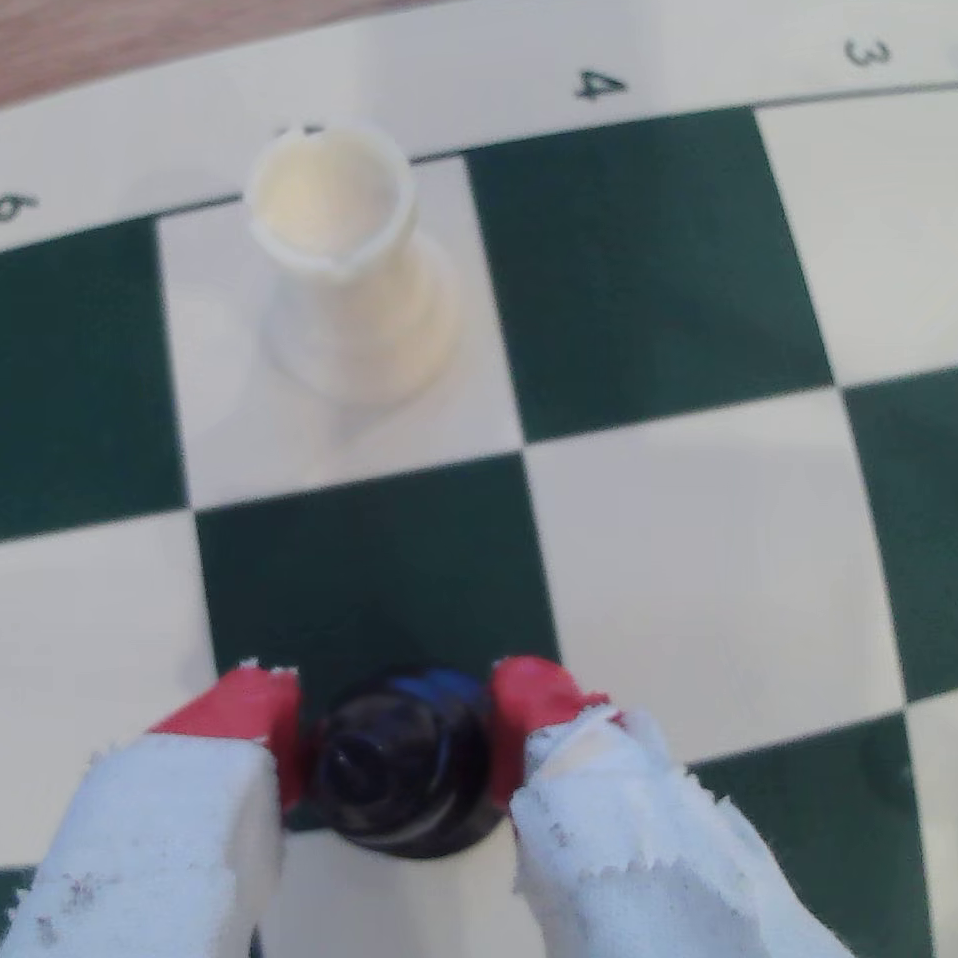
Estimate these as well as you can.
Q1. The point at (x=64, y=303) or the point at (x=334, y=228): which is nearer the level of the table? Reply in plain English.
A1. The one that's lower is the point at (x=64, y=303).

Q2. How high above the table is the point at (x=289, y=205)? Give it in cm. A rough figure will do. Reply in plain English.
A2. Relative to the table, the height of the point at (x=289, y=205) is 3 cm.

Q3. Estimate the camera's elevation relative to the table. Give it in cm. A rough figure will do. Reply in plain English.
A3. The lens's height over the table is 13 cm.

